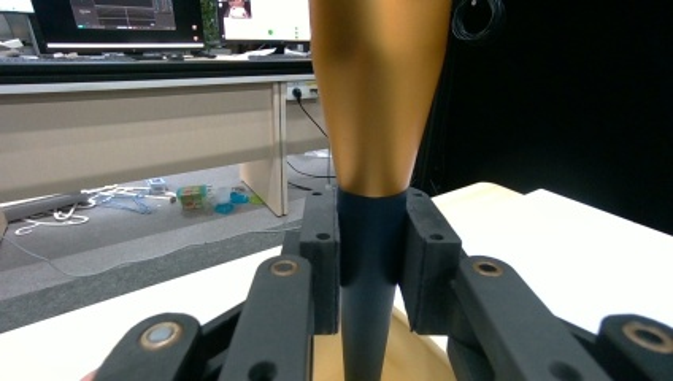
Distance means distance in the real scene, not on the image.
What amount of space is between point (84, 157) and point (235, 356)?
1.487m

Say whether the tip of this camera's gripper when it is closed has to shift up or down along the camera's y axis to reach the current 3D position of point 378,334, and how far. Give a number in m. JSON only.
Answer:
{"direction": "down", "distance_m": 0.038}

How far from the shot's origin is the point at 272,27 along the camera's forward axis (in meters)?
1.716

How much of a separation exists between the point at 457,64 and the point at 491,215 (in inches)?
38.31

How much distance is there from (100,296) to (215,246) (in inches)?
18.24

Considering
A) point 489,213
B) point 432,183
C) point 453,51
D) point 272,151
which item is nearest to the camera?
point 489,213

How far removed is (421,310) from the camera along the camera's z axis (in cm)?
8.1

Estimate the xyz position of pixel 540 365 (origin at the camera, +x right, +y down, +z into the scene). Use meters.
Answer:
(0.028, 0.024, 0.047)

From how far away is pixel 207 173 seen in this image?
2.216 metres

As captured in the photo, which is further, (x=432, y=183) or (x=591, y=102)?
(x=432, y=183)

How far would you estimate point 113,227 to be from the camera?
65.93 inches

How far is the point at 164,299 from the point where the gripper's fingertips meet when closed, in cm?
29.8

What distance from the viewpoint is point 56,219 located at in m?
1.724

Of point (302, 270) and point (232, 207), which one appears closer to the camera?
point (302, 270)

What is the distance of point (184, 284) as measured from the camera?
0.353 m

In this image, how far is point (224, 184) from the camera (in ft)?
6.803

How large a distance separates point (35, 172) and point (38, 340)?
1.186m

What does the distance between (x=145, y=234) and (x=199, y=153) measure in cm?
52.5

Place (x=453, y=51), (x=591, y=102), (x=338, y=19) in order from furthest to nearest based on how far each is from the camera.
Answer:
(x=453, y=51) → (x=591, y=102) → (x=338, y=19)

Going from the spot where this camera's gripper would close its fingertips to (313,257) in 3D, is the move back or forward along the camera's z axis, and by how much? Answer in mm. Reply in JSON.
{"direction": "back", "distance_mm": 36}

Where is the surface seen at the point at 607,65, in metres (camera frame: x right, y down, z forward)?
(0.722, -0.333, 0.912)

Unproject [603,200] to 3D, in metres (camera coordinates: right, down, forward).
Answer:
(0.765, 0.030, 0.977)

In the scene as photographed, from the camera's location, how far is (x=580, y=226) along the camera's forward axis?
0.454 m

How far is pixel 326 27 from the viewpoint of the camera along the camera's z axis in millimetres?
62

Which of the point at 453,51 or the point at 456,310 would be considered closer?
the point at 456,310

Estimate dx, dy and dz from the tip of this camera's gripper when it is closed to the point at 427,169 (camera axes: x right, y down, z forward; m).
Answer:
(0.369, -0.096, 1.318)

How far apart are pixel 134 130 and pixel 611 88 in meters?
1.541
